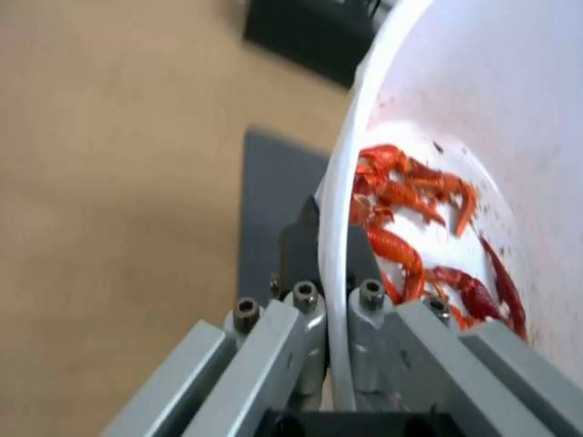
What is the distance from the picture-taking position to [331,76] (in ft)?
1.80

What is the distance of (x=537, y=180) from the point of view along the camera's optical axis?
0.21m

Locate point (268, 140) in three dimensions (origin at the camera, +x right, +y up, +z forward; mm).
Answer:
(-32, 86, 426)

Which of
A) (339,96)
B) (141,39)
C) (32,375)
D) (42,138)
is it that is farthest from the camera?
(339,96)

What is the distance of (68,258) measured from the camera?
0.833 feet

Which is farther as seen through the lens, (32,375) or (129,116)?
(129,116)

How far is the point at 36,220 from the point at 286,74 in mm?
401

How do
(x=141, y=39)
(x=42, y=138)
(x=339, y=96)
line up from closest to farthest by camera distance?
(x=42, y=138), (x=141, y=39), (x=339, y=96)

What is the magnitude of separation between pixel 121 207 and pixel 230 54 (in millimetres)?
289

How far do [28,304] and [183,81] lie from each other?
0.28 m

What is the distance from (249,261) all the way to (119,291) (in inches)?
4.88

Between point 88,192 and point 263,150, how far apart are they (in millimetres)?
209

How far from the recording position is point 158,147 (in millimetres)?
347

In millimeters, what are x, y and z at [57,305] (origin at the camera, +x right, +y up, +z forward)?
(-187, -52, 235)

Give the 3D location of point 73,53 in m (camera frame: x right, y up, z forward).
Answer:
(-0.269, 0.155, 0.364)

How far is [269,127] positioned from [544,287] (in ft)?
1.13

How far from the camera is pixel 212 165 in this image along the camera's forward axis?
366mm

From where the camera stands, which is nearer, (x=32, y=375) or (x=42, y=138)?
(x=32, y=375)

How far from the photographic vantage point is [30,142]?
0.29m

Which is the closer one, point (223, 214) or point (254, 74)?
point (223, 214)

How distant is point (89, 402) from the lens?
0.706ft

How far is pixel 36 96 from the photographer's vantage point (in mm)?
316

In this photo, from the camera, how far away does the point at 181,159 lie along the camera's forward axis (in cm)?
35.1
